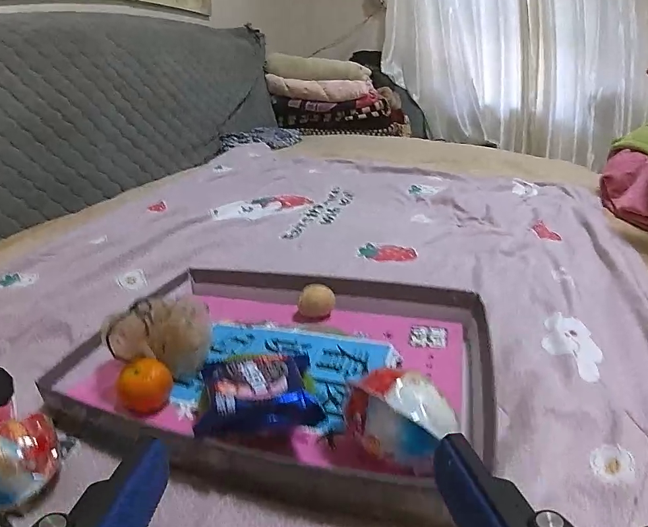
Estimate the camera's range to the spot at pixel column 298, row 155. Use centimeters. 111.3
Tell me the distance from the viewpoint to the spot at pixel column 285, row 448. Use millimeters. 216
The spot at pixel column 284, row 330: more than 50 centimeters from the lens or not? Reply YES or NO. NO
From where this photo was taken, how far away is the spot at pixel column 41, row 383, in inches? 9.2
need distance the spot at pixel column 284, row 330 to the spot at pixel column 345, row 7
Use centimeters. 284.8
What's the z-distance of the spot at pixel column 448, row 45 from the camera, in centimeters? 234.8
